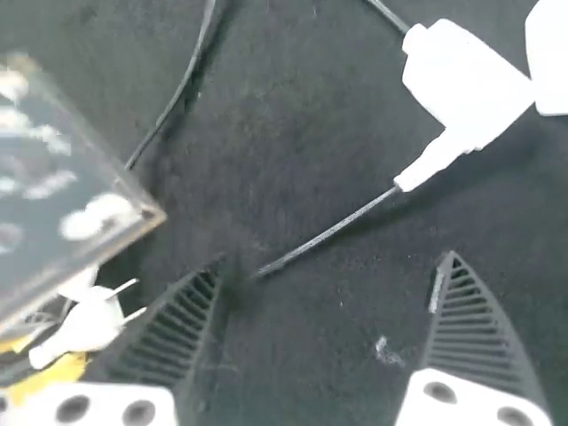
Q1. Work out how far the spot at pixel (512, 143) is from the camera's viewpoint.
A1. 17.0 centimeters

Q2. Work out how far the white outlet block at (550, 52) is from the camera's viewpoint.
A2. 17.0 centimeters

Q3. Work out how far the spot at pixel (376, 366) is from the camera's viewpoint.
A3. 16.4 centimeters

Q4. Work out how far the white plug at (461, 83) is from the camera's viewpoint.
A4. 16.3 centimeters

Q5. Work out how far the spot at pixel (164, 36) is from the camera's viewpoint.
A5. 19.8 centimeters

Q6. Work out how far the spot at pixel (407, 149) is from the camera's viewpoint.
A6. 17.4 centimeters

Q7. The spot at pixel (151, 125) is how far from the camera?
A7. 19.2 centimeters

